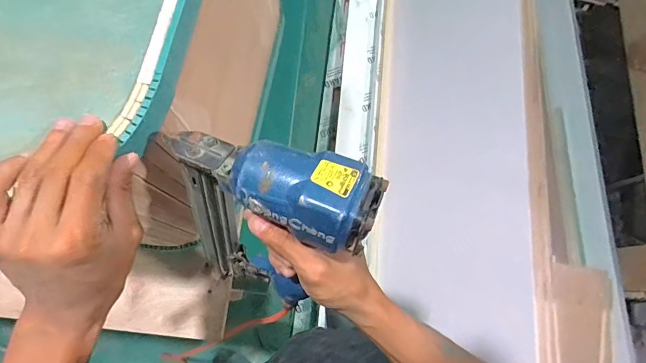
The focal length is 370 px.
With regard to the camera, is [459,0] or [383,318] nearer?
[383,318]

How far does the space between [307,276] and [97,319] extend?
0.527 feet

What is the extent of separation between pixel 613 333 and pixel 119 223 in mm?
1041

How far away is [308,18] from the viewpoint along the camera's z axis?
1.66 m

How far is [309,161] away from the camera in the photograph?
262 millimetres

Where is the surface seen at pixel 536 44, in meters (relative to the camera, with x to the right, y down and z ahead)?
(0.640, -0.411, 1.123)

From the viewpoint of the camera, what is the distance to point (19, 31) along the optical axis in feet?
1.02

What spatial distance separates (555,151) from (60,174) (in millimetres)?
1174

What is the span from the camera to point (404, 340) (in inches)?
13.04

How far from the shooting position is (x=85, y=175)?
0.811 feet

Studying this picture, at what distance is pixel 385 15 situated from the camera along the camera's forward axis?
1660 mm

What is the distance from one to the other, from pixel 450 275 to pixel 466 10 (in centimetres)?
100.4

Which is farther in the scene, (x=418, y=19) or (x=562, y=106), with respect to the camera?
(x=418, y=19)

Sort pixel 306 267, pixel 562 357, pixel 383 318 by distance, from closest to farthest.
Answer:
pixel 306 267 < pixel 383 318 < pixel 562 357

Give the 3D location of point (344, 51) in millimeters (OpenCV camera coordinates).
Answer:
(91, -559, 1602)

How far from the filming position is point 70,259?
0.766 ft

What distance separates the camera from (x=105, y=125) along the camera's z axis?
0.29 metres

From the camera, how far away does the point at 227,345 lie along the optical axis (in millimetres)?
1284

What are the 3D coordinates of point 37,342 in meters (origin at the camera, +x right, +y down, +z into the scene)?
(-0.200, 0.113, 0.261)

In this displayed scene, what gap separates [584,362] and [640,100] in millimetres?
629

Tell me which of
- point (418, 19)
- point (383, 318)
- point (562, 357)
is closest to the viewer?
point (383, 318)

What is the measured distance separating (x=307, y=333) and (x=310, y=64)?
1278 mm

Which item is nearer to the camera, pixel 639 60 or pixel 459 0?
pixel 639 60
